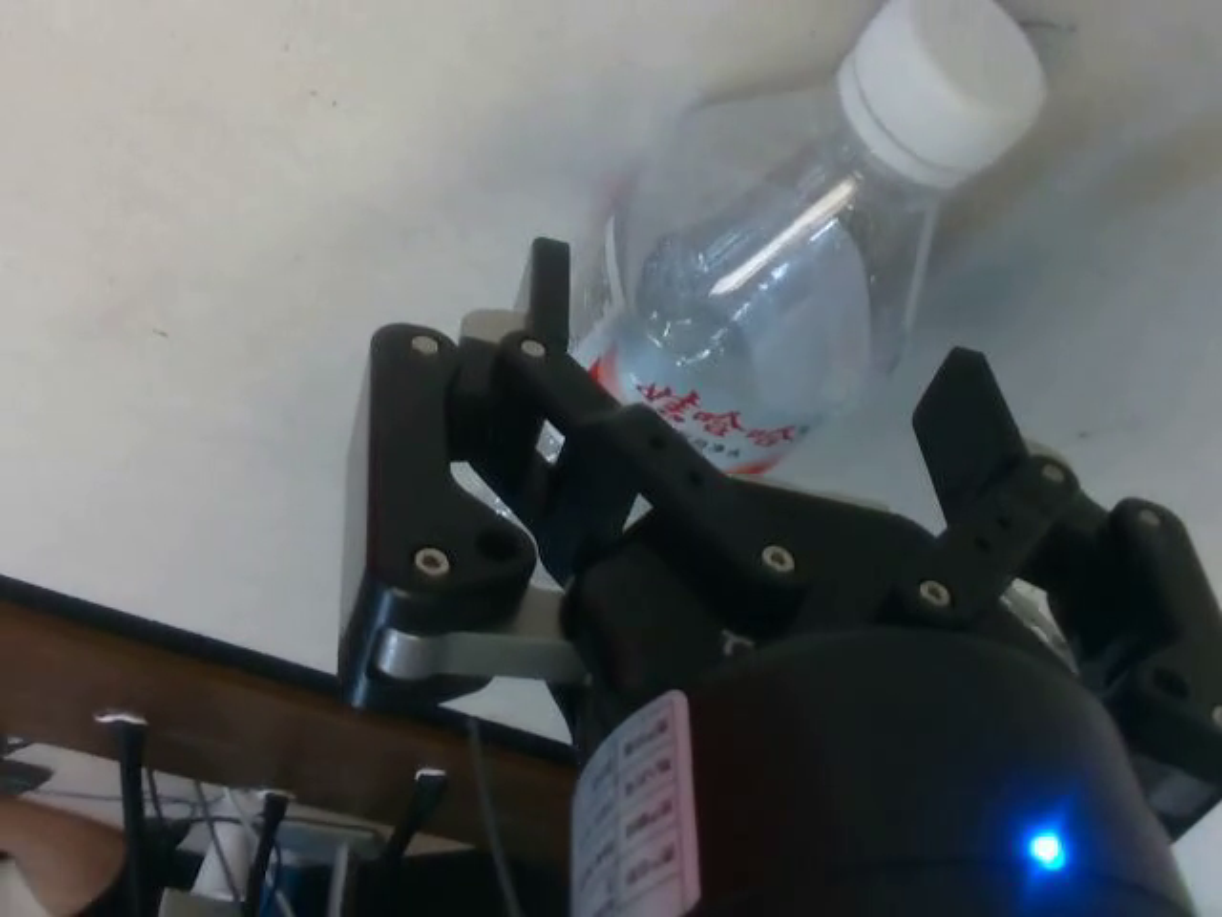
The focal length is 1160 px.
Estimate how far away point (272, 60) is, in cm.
25.3
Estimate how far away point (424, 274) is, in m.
0.314
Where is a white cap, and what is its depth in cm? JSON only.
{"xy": [940, 81], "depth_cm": 18.7}
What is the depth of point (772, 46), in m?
0.236
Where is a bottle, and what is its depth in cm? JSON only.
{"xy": [749, 287], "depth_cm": 22.7}
